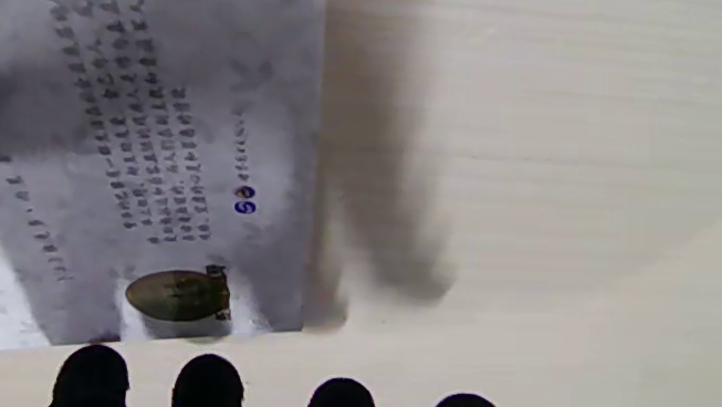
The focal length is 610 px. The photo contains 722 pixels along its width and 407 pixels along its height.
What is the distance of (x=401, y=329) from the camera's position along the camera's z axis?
0.20m

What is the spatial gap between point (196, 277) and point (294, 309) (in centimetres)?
3.3

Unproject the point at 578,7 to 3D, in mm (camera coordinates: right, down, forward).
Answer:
(33, -31, 102)

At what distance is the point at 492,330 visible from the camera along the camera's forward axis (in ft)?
0.67

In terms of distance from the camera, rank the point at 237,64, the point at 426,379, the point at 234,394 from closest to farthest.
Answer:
the point at 237,64, the point at 234,394, the point at 426,379

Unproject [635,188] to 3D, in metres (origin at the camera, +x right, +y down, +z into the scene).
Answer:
(0.058, -0.004, 0.146)

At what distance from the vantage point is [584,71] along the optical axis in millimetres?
114

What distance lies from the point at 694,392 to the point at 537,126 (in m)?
0.20

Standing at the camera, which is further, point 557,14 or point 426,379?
point 426,379

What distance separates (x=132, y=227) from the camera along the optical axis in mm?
128

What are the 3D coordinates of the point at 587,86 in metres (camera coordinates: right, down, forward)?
(0.039, -0.021, 0.117)

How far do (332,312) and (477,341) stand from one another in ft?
0.18

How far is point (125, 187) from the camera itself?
0.384 feet

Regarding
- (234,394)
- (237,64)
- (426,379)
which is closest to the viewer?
(237,64)

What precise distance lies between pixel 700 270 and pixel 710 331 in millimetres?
48

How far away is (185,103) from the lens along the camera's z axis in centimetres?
10.2

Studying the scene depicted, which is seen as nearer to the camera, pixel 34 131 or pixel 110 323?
pixel 34 131

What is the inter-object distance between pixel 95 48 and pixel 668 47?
0.313 ft

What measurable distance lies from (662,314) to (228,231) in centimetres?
14.0

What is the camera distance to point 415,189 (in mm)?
136

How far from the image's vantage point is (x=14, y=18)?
82mm

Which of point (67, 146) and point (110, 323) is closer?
point (67, 146)

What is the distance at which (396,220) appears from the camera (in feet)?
0.47
